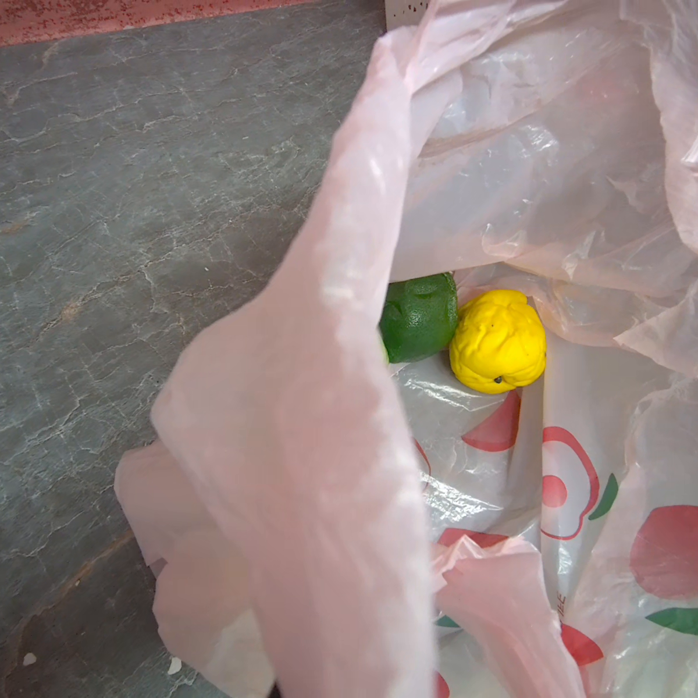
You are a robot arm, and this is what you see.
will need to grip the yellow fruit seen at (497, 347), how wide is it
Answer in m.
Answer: 0.064 m.
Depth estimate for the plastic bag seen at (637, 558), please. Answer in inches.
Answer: 8.9 in.
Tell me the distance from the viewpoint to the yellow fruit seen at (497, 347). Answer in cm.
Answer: 27.2 cm.
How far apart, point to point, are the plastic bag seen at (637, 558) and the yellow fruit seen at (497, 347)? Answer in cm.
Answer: 13.8 cm.
